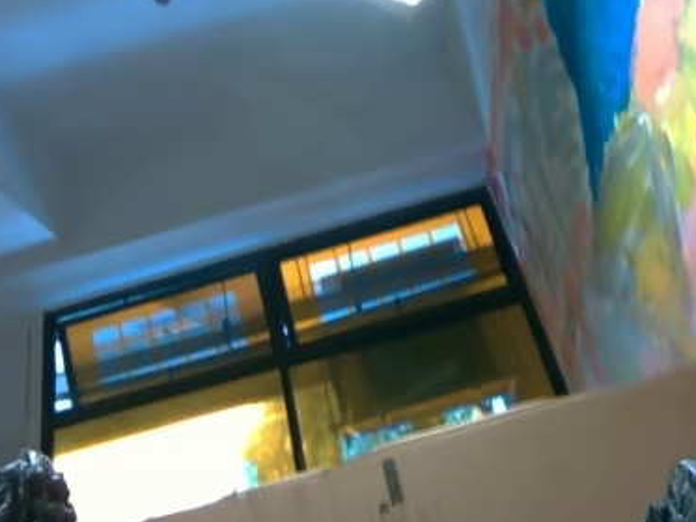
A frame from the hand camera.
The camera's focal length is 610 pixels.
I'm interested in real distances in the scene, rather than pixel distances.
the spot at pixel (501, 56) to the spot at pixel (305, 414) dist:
182 cm
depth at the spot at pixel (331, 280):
314 cm
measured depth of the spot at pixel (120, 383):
320 cm
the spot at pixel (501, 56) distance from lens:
216 cm
